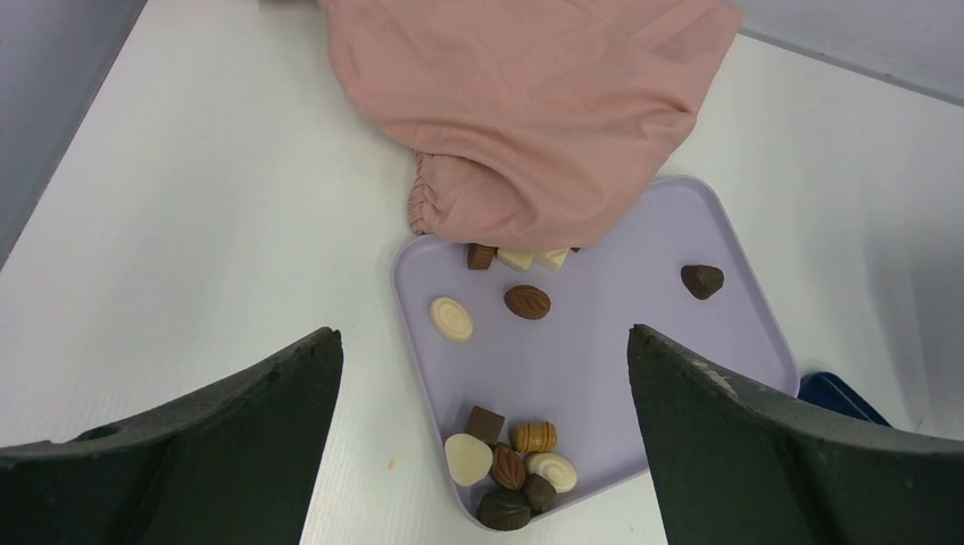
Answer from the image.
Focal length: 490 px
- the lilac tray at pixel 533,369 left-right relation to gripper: Right.
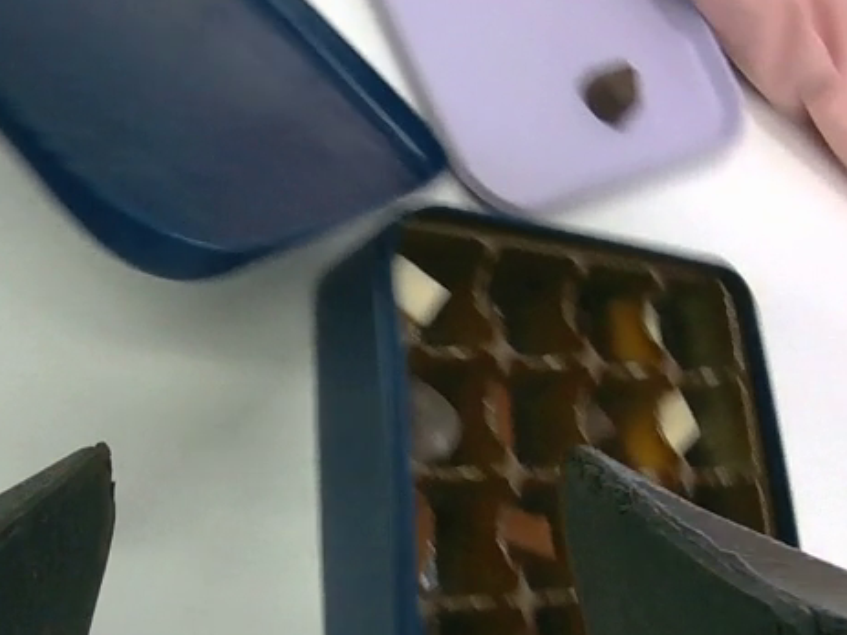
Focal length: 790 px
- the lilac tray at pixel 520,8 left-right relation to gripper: Right.
